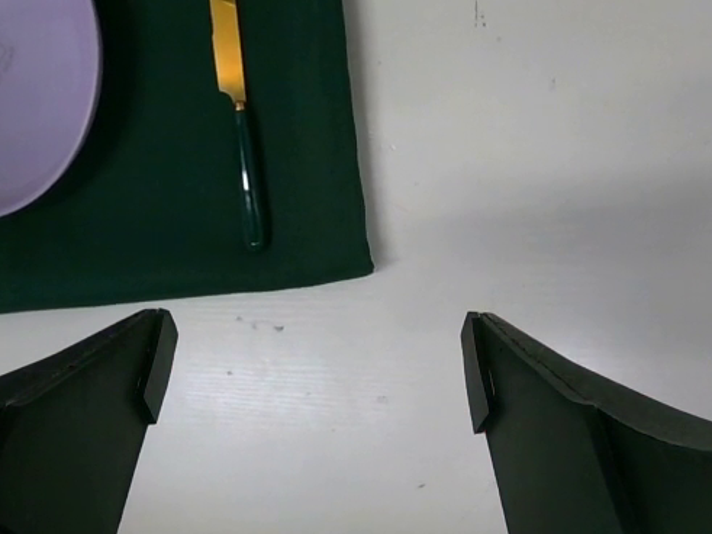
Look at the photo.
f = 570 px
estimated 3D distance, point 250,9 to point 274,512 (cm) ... 32
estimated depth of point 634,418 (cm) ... 8
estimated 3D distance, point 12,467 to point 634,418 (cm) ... 9
